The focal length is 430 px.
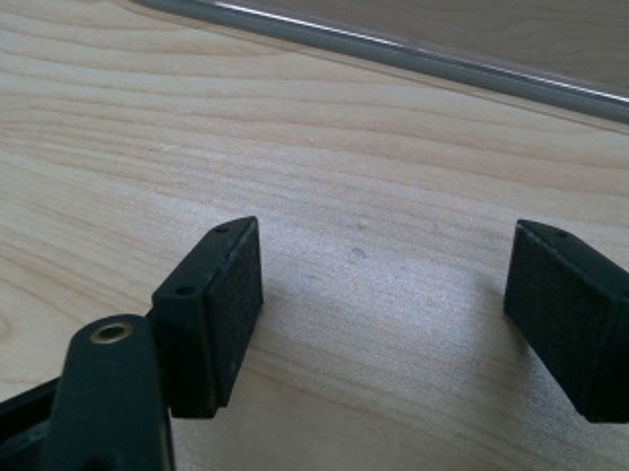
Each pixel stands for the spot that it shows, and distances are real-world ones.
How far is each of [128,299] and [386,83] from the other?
4.01 inches

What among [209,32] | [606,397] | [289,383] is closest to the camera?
[606,397]

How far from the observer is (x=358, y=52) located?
5.85 inches

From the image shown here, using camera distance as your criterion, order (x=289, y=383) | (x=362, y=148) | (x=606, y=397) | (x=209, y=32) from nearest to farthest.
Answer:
1. (x=606, y=397)
2. (x=289, y=383)
3. (x=362, y=148)
4. (x=209, y=32)

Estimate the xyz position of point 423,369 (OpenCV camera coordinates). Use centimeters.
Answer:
(2.5, 3.1, 9.6)

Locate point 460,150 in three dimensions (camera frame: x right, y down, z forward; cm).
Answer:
(4.4, -2.6, 12.6)

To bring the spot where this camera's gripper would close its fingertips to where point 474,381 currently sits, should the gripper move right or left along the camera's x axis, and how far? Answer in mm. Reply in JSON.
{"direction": "right", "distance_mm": 18}

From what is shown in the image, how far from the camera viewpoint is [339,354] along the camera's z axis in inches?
3.91

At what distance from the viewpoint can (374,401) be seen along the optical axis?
0.094 m

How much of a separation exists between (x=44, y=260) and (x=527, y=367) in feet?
0.407

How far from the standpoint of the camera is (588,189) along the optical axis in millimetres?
116

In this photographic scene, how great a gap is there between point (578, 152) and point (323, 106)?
0.080 metres

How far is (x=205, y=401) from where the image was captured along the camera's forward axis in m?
0.070

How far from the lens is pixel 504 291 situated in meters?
0.104

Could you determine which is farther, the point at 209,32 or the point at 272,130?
the point at 209,32

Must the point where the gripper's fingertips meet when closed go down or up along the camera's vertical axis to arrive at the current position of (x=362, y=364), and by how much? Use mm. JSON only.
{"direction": "down", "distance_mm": 23}

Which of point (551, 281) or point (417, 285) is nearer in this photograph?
point (551, 281)

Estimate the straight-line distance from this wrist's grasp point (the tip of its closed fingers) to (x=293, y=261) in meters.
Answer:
0.023

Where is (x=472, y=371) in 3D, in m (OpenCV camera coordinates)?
(0.036, 0.031, 0.095)

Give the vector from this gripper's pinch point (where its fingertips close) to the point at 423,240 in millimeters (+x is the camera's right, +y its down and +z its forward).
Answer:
(11, -5, 1)

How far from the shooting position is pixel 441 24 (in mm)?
152

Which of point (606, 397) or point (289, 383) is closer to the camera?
point (606, 397)

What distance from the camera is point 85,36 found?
0.163 metres

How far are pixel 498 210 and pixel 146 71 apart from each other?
0.410ft

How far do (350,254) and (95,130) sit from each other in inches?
3.59

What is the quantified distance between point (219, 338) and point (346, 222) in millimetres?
56

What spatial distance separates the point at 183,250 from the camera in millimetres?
116
